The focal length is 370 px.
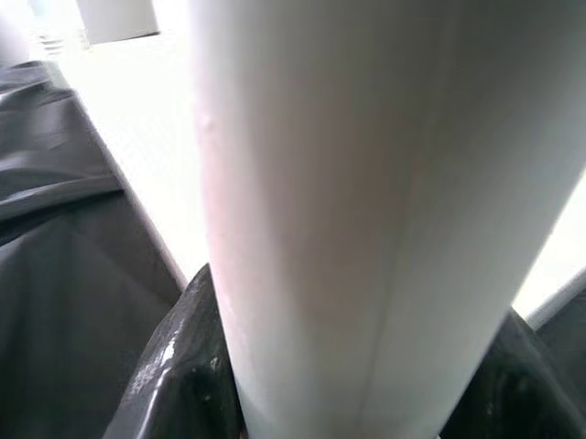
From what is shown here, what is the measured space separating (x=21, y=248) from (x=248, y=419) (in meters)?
0.223

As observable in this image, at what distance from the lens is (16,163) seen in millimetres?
292

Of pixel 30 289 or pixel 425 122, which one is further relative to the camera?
pixel 30 289

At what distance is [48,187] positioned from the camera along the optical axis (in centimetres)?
26.7

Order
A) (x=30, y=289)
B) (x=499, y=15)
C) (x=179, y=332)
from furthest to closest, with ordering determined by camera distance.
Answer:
(x=30, y=289) > (x=179, y=332) > (x=499, y=15)

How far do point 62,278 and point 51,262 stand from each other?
1.5cm

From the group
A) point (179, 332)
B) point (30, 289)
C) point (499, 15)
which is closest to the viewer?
point (499, 15)

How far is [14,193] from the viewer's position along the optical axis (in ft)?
0.853

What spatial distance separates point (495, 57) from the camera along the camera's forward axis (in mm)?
41

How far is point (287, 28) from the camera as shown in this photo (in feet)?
0.135

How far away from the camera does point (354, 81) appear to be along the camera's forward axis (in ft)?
0.140

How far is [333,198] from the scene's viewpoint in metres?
0.049

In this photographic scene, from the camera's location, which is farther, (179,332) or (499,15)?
(179,332)

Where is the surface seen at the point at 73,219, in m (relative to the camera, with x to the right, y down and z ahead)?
(-0.147, 0.003, 0.246)

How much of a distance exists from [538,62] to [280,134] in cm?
3.1

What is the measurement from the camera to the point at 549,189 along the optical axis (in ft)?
0.167

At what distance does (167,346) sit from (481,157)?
5.4 centimetres

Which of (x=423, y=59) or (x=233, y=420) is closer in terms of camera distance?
(x=423, y=59)

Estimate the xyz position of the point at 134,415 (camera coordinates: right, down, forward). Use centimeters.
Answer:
(-2.3, 2.9, 5.3)

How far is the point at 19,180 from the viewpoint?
0.889 ft

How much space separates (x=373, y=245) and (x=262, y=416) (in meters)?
0.035

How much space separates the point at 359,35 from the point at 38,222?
0.268m

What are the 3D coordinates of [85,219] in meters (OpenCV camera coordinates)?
(-0.140, 0.003, 0.248)
